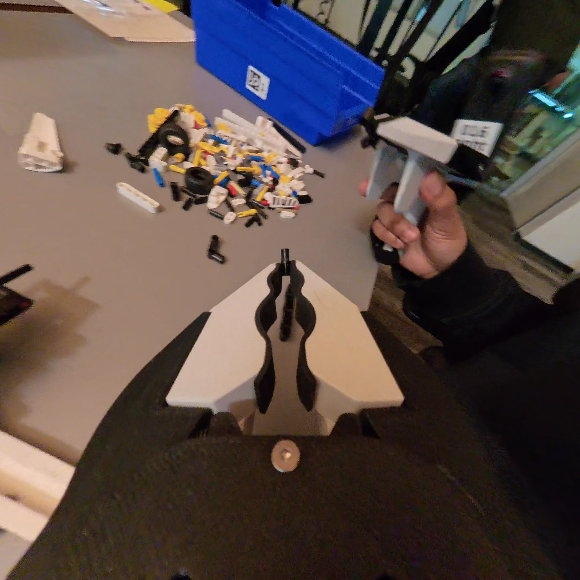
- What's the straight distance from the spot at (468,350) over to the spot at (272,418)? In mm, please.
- about 284 millimetres
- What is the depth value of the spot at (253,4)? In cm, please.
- about 46.1 centimetres
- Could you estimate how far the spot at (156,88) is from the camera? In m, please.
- about 0.342 metres
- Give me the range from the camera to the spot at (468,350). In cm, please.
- about 31.4 centimetres
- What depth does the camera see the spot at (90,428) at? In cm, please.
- about 13.2 centimetres
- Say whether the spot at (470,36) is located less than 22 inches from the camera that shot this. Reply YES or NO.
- NO
